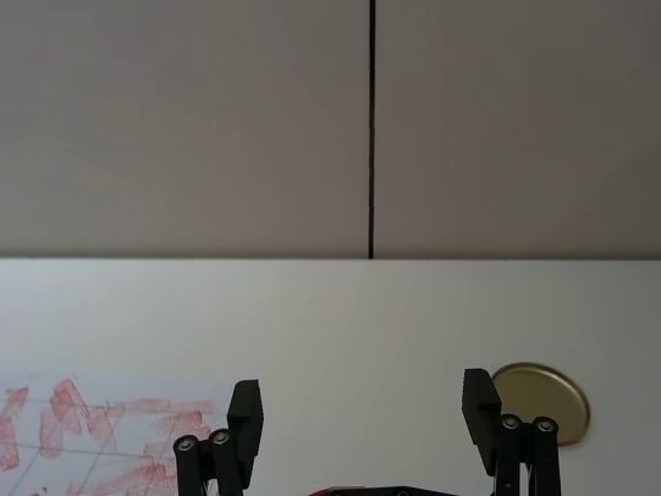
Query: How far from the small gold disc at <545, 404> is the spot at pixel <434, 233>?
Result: approx. 179mm
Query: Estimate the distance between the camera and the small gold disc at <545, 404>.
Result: approx. 341mm
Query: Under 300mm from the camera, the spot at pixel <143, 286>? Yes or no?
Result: no
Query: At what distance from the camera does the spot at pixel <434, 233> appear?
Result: approx. 451mm
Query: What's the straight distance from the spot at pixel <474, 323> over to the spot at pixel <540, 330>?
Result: approx. 56mm
